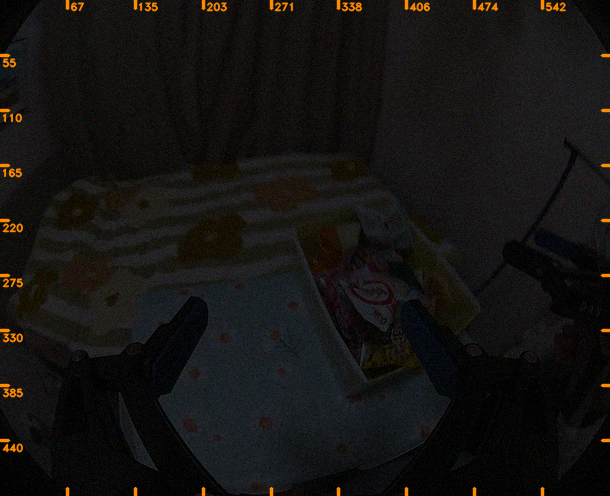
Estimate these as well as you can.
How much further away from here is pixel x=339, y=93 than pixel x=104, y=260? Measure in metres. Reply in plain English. I'd say 0.588m.
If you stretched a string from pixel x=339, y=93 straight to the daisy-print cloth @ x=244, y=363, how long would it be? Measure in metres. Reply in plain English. That's roughly 1.483m.
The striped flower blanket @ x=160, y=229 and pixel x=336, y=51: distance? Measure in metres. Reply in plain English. ~1.316m
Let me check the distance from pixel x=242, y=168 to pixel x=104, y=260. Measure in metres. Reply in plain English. Roughly 0.848m.
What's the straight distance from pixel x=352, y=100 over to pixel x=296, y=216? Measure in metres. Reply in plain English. Roughly 0.890m in a straight line.
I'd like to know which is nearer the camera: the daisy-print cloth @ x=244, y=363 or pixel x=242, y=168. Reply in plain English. The daisy-print cloth @ x=244, y=363 is closer.
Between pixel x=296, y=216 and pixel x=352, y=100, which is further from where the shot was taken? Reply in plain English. Pixel x=352, y=100 is the more distant one.
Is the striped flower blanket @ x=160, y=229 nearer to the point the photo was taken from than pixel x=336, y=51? Yes
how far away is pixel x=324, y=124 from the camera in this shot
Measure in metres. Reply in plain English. The camera is 1.400m from pixel x=324, y=124.
